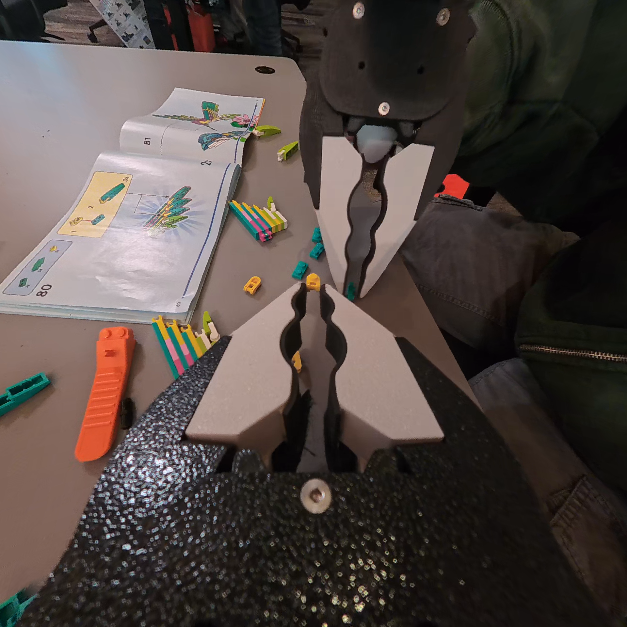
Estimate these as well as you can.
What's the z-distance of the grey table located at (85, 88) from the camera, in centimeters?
35.3 cm.
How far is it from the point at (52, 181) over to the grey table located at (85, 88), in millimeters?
219 mm.
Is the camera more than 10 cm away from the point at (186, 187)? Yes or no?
Yes.
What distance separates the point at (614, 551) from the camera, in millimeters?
192 mm.
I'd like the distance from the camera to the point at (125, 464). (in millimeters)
58 mm.
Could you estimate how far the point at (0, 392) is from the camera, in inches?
5.7 in.
